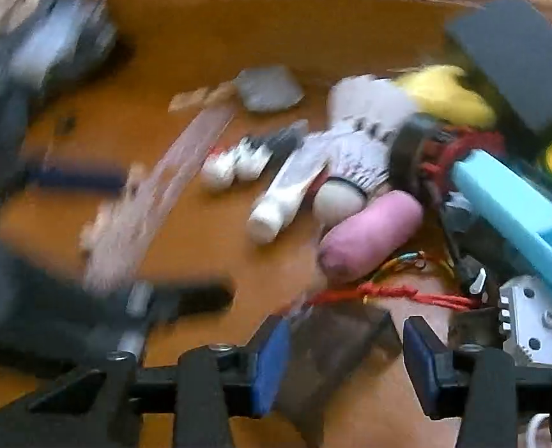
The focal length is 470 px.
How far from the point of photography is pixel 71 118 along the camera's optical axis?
1.481 ft

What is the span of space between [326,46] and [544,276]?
0.290 metres

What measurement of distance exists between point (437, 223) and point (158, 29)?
1.416ft

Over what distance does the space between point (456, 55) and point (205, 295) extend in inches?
7.94

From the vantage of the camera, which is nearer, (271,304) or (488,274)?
(488,274)

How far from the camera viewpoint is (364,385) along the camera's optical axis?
7.44 inches

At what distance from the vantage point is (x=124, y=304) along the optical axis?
14.2cm

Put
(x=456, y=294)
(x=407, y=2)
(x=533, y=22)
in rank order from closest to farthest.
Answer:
(x=456, y=294) → (x=533, y=22) → (x=407, y=2)

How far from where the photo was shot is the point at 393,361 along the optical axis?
19.3 centimetres

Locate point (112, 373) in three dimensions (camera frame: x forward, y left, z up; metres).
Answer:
(0.086, 0.032, -0.029)

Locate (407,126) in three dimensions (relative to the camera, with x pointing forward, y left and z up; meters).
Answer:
(0.250, -0.071, 0.053)

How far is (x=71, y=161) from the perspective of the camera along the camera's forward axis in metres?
0.394

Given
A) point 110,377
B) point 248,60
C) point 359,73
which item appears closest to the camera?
point 110,377

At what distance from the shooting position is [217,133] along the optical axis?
37.1 centimetres

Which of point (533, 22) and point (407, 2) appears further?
point (407, 2)

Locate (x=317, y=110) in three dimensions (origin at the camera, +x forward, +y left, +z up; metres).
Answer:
(0.372, -0.032, 0.090)

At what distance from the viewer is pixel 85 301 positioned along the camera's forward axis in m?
0.134

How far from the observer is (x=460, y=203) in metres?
0.218

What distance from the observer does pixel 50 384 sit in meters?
0.081

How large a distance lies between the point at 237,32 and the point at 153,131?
0.448ft

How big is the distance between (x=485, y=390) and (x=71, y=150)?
0.413 meters

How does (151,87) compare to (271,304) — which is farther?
(151,87)

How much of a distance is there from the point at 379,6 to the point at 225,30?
0.179 meters
